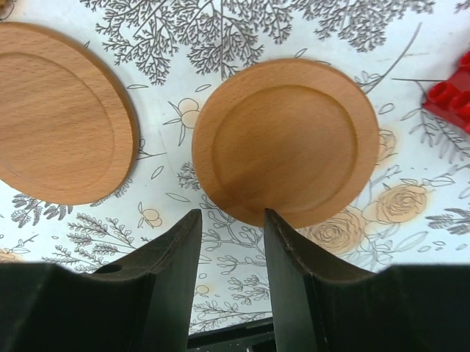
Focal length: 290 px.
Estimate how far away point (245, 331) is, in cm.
22.6
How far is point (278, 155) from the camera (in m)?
0.138
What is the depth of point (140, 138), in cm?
14.7
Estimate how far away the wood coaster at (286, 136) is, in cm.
13.4
